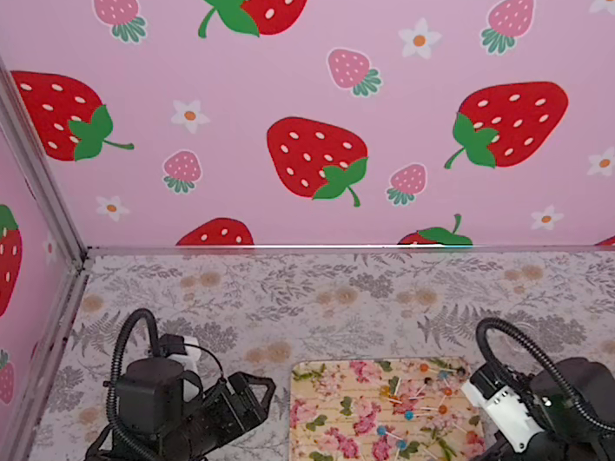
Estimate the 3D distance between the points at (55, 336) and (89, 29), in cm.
54.0
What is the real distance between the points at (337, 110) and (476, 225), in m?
0.368
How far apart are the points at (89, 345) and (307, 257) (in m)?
0.427
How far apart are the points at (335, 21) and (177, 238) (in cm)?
54.0
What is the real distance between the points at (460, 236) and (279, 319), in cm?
39.7
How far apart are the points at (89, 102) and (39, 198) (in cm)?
21.4
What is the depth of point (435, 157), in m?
1.124
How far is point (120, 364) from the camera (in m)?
0.621
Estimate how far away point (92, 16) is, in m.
0.918
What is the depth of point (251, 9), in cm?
92.5
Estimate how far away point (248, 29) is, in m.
0.939
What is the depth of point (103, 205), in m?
1.194
